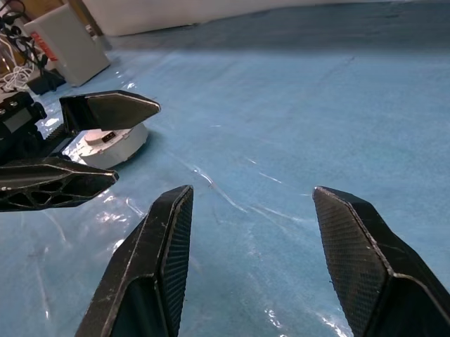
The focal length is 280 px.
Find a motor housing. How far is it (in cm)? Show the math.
Location: (115, 143)
Endpoints: (77, 152), (145, 143)
Size in the image = sqrt((145 - 77)^2 + (152 - 143)^2) = 69 px
True size ≈ 8.4 cm
Depth = focal length * true size / size in the image = 280 * 8.4 / 69 = 34.1 cm
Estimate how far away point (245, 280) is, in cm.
18.0
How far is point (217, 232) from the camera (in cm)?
21.8
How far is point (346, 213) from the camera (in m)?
0.078
